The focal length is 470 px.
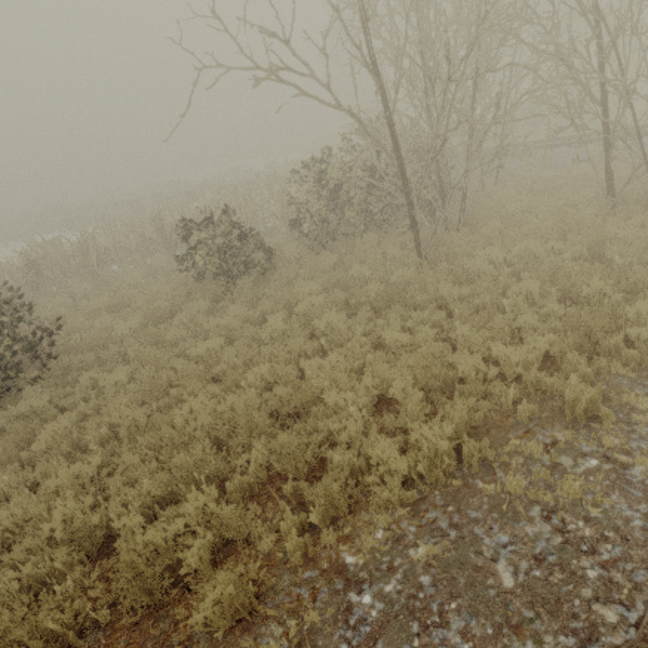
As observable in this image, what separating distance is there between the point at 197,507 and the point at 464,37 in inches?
551

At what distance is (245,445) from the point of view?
22.3ft

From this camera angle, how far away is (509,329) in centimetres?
728

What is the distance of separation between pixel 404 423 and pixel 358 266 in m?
5.37

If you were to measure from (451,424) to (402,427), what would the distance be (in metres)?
0.97

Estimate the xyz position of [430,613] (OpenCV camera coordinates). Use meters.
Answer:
(0.94, 2.47, 4.10)

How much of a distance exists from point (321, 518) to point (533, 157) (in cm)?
1739

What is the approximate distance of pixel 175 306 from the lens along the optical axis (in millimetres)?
12538

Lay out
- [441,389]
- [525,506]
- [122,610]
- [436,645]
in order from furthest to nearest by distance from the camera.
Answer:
[441,389] → [122,610] → [525,506] → [436,645]

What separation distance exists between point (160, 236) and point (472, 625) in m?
17.9

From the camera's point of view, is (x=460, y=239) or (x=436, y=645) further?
(x=460, y=239)

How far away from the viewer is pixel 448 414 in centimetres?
602

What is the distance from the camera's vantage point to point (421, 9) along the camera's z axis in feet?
35.0

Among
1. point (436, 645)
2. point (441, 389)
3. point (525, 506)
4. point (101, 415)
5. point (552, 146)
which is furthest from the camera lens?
point (552, 146)

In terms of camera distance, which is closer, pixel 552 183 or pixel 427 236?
pixel 427 236

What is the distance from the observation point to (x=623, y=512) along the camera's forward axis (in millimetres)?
4306

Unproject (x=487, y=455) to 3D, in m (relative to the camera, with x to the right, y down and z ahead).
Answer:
(1.92, 1.52, 5.38)

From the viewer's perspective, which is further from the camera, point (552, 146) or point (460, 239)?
point (552, 146)

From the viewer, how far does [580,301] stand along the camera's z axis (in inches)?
290

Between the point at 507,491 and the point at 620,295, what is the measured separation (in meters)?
3.98

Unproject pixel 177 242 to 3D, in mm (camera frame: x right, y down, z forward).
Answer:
(-5546, -3231, 19109)

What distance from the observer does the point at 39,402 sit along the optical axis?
896 centimetres
